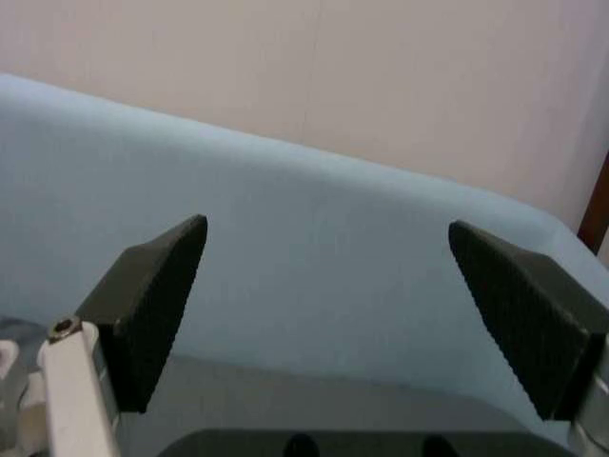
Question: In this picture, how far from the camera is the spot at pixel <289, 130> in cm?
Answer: ~44.3cm

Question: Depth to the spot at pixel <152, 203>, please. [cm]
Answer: ~32.7cm

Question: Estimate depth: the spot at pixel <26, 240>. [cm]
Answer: ~32.7cm

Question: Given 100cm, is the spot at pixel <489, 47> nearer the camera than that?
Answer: Yes

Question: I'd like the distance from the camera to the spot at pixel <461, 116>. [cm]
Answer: ~45.2cm

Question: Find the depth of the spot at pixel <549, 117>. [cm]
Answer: ~45.9cm

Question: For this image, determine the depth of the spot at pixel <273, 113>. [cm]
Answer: ~43.7cm

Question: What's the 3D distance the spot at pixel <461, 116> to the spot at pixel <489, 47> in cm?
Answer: ~7.9cm

